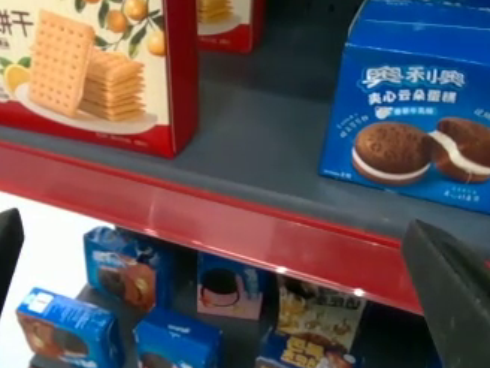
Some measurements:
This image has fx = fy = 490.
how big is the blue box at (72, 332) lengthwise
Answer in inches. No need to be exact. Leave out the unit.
6
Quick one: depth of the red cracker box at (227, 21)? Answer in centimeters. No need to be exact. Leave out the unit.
44
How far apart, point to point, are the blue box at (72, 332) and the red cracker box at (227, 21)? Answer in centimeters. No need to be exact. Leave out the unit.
41
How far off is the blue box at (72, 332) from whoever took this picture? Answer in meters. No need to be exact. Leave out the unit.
0.64
